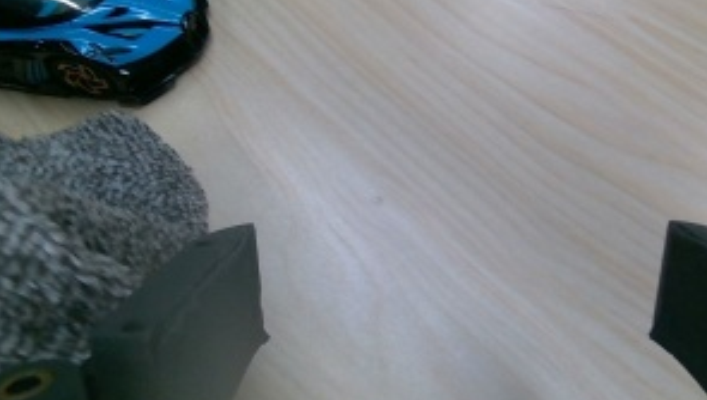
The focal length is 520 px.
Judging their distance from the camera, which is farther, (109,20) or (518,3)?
(518,3)

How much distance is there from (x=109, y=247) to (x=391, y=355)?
8.6 centimetres

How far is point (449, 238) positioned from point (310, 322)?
2.07 inches

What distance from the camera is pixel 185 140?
0.20 m

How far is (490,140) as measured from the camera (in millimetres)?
190

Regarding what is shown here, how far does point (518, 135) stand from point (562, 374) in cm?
8.8

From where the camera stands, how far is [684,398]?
139 millimetres

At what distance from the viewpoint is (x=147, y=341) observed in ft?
0.21

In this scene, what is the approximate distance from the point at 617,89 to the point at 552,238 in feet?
0.25

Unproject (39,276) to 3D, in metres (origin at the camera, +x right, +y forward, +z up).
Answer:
(-0.051, 0.090, -0.013)

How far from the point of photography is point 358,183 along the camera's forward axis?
7.25 inches

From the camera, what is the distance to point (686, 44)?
0.683 feet

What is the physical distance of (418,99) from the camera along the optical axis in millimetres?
202

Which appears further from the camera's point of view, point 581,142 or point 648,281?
point 581,142

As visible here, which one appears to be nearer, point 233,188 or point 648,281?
point 648,281

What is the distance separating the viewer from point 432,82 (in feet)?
0.68

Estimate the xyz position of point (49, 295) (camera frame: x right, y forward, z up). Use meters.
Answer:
(-0.050, 0.090, -0.016)
